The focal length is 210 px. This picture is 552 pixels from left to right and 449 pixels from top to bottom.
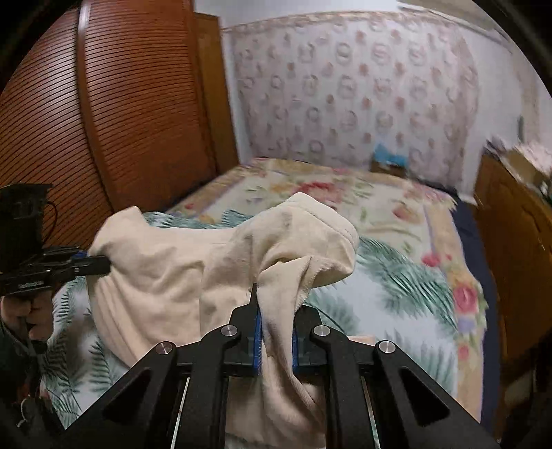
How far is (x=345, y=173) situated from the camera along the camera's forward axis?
1123 mm

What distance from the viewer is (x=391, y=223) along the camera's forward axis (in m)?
0.722

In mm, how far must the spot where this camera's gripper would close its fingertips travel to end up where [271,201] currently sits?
833

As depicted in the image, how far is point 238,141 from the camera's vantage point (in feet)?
6.823

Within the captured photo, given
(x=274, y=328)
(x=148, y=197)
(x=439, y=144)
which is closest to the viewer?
(x=274, y=328)

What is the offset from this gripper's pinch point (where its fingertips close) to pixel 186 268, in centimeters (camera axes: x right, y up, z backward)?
(-6.6, 1.4, -1.1)

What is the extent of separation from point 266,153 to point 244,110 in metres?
0.529

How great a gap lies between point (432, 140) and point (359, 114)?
0.647 m

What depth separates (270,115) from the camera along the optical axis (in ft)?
6.110

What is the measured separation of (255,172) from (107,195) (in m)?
0.804

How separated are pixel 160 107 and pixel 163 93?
0.082 meters

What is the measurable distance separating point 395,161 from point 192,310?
1.720 meters

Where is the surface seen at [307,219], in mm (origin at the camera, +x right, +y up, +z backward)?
(16, 9, -119)

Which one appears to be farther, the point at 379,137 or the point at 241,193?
the point at 379,137

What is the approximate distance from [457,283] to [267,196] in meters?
0.835

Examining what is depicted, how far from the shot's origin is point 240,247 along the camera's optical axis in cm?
12.5

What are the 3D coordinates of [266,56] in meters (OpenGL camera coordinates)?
(-0.112, 1.658, -1.475)

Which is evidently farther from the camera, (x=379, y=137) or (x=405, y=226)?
(x=379, y=137)

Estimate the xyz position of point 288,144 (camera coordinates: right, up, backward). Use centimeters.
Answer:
(10.3, 88.3, -195.5)

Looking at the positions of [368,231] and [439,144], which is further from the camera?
[439,144]

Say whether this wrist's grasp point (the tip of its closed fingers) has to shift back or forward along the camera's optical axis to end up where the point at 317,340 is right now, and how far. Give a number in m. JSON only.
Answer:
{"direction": "back", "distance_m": 0.055}

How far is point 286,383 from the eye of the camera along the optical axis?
2.91 inches

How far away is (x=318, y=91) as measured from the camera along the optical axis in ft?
4.985

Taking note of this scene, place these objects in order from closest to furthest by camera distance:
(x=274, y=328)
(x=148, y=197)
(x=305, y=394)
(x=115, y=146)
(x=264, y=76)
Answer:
(x=305, y=394), (x=274, y=328), (x=115, y=146), (x=148, y=197), (x=264, y=76)

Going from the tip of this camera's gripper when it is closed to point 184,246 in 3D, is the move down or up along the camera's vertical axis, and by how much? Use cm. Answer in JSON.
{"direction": "up", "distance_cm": 2.9}

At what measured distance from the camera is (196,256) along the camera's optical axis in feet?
0.475

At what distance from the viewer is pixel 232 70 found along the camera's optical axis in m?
1.681
